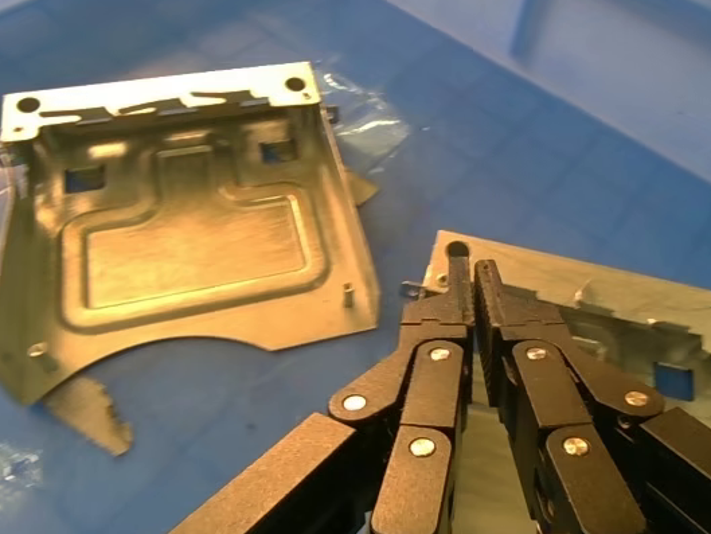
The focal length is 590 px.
- Can you tell how far the spot at (108, 328) is from the camera, in cm?
= 22.6
- Can you tell how far the spot at (200, 127) is from the camera, in cm?
= 26.2
- Can you tell how far the spot at (94, 338) is from the camera, in cm?
= 22.5
- Can you tell how far the spot at (11, 71) is from the camera, in cm?
= 30.7
- Can you tell how far the spot at (510, 497) is from the camera, in cm?
= 18.7
- Can you tell how far the spot at (3, 370) is from the camera, in cm?
= 20.8
